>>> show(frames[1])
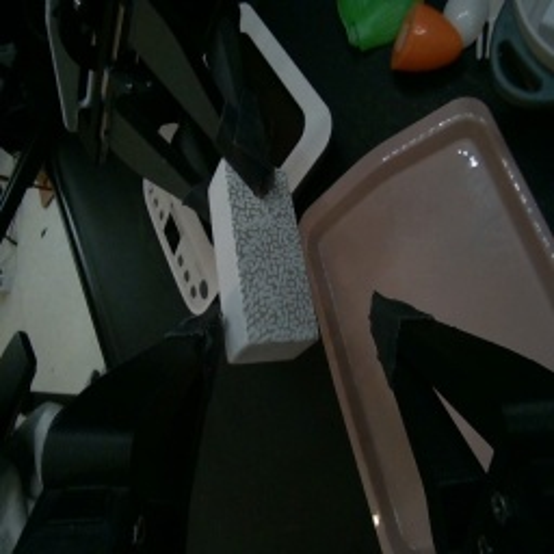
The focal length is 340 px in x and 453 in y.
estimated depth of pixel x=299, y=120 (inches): 10.9
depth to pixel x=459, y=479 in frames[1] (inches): 4.0
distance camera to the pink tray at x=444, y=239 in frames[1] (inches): 9.5
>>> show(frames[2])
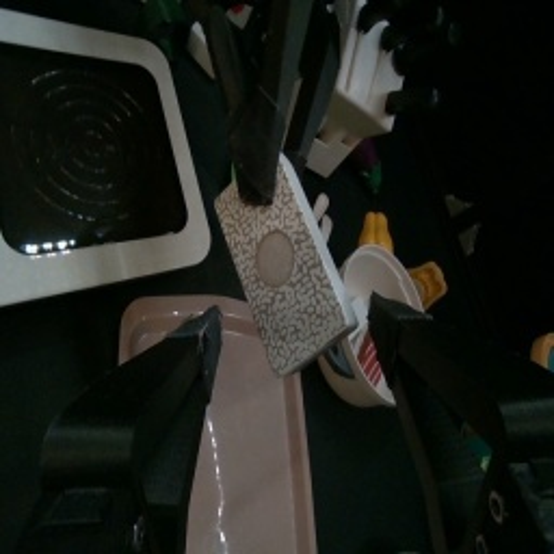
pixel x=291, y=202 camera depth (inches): 5.6
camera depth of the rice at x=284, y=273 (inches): 5.8
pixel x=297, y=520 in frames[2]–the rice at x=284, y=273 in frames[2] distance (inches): 7.7
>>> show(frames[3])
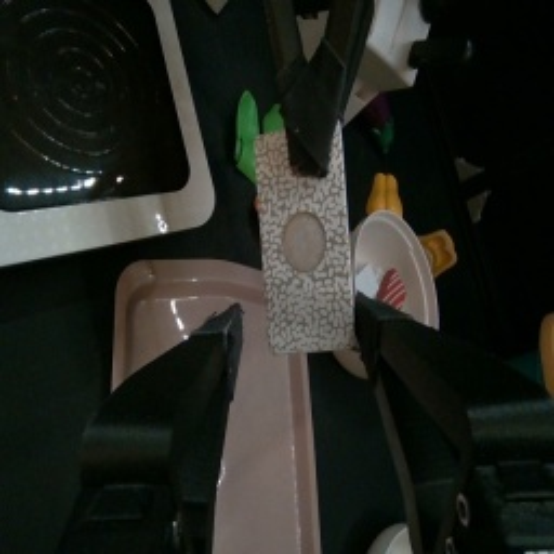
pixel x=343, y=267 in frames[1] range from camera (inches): 10.9
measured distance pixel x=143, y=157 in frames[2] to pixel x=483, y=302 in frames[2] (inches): 18.9
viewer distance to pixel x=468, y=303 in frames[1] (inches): 9.0
